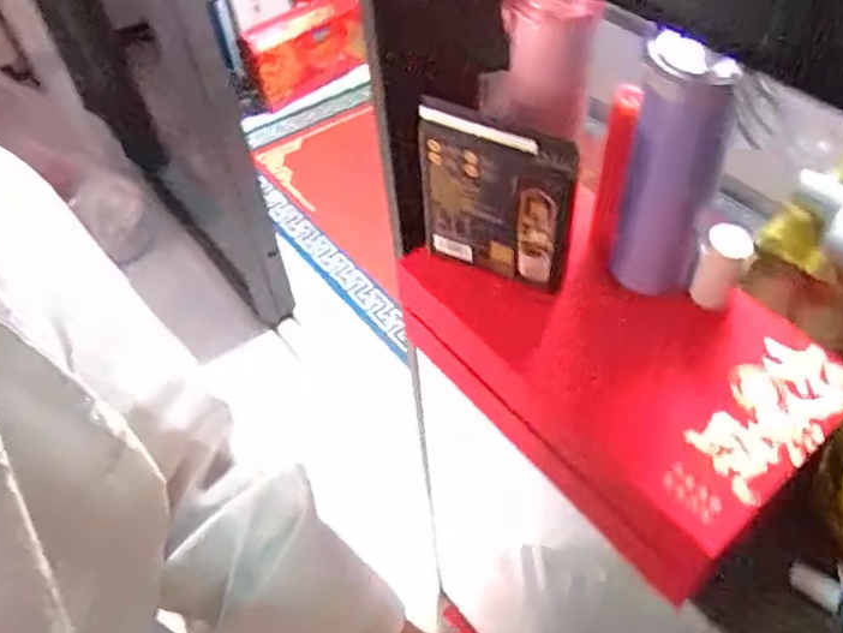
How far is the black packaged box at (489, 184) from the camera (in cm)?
54.7
